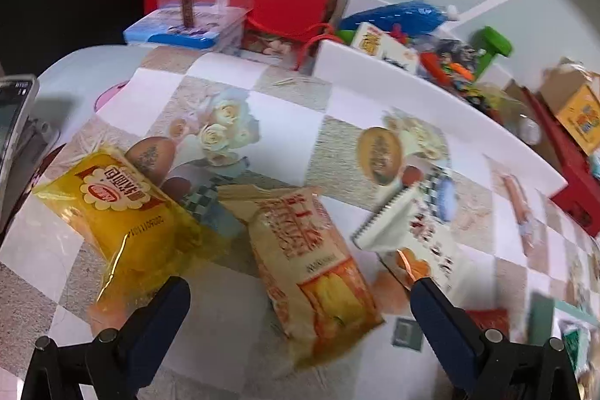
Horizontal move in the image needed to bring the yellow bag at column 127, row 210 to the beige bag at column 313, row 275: right.
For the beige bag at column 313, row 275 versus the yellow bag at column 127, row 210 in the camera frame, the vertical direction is down.
